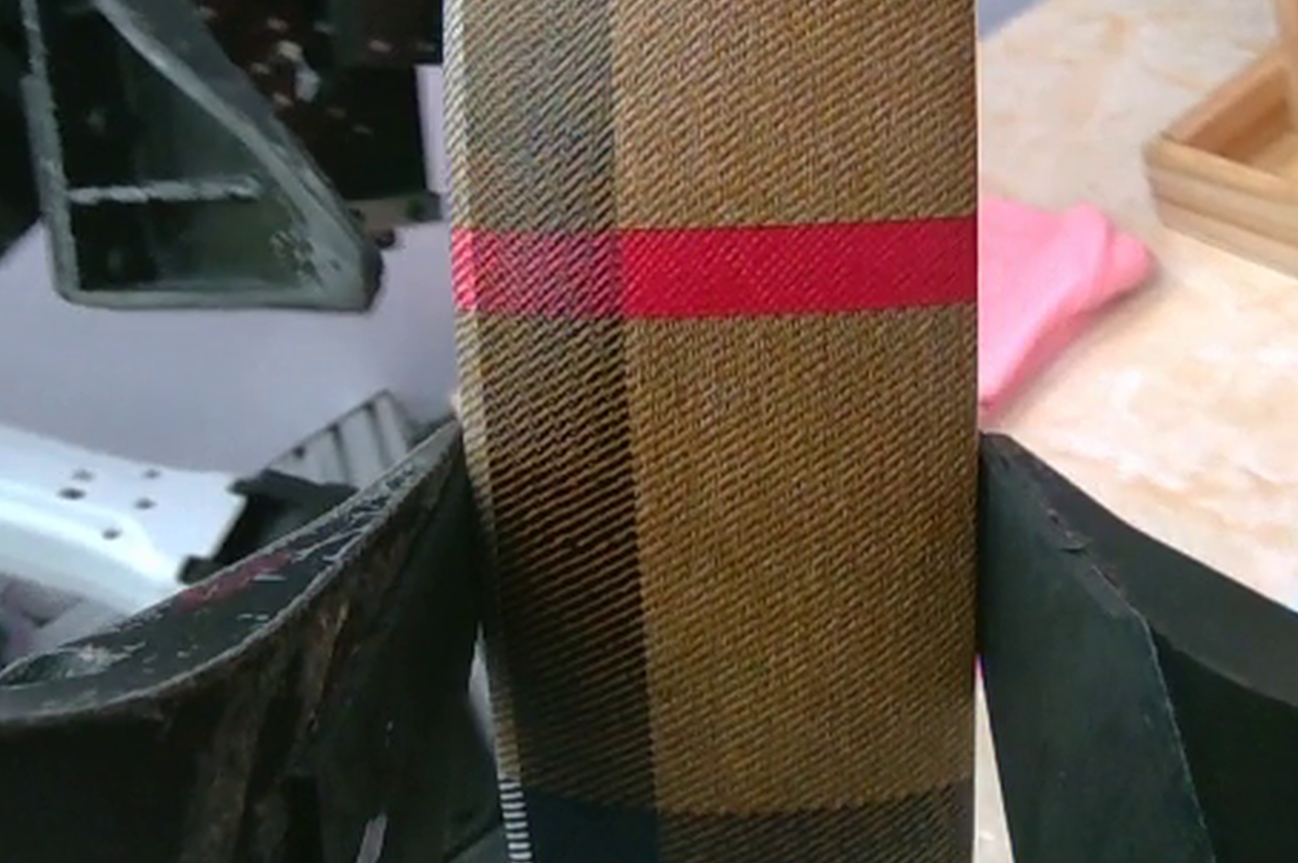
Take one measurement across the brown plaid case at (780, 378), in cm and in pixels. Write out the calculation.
Actual size ~ 5.7 cm
Opposite edges: (460, 381), (972, 377)
Apparent size = sqrt((972 - 460)**2 + (381 - 377)**2) = 512 px
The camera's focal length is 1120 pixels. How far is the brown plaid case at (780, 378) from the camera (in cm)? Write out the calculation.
Depth = focal length * actual size / apparent size = 1120 * 5.7 / 512 = 12.5 cm
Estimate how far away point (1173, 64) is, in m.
0.755
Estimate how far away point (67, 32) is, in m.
0.230
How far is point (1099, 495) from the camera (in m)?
0.518
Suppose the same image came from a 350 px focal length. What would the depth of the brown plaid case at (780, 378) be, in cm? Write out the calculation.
Depth = focal length * actual size / apparent size = 350 * 5.7 / 512 = 3.9 cm
